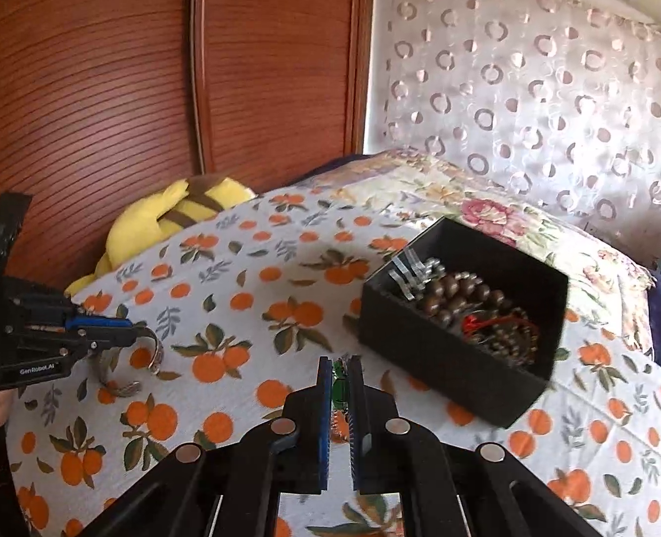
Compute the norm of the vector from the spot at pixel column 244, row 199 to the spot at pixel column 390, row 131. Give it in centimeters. 185.0 cm
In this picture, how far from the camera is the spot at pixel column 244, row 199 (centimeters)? 59.3 cm
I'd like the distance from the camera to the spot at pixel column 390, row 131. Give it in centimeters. 209.3 cm
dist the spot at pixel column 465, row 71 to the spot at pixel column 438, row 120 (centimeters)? 42.2 cm
